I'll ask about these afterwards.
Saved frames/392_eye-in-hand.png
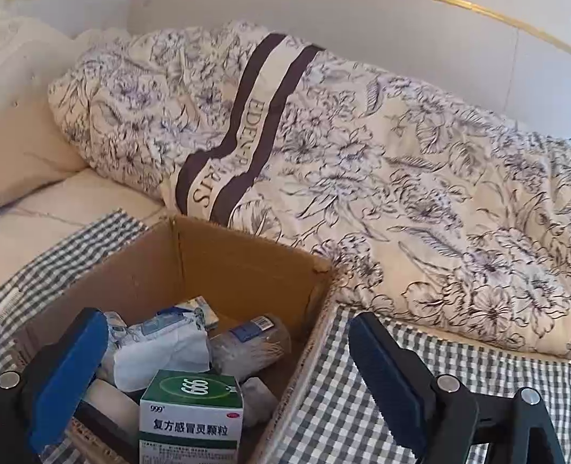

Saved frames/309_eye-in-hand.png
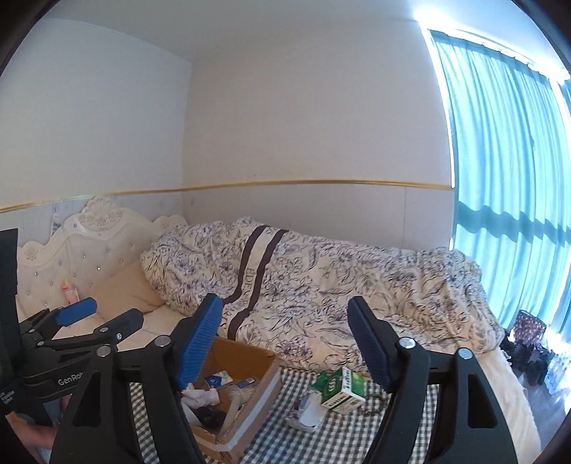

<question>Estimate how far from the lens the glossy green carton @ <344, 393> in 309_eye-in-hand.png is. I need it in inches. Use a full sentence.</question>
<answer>Relative to the camera, the glossy green carton @ <344, 393> in 309_eye-in-hand.png sits at a depth of 15.5 inches.</answer>
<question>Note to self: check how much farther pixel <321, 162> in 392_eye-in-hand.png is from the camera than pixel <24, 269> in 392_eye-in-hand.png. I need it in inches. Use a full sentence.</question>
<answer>The depth of pixel <321, 162> in 392_eye-in-hand.png minus the depth of pixel <24, 269> in 392_eye-in-hand.png comes out to 9.7 inches.</answer>
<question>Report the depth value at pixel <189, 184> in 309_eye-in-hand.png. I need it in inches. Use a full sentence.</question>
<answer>Along the camera's viewing axis, pixel <189, 184> in 309_eye-in-hand.png is 69.0 inches out.</answer>
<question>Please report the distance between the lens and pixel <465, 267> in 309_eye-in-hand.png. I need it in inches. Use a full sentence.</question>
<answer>The depth of pixel <465, 267> in 309_eye-in-hand.png is 28.0 inches.</answer>
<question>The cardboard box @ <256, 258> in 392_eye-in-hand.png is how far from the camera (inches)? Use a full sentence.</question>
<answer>The cardboard box @ <256, 258> in 392_eye-in-hand.png lies at roughly 15.2 inches from the camera.</answer>
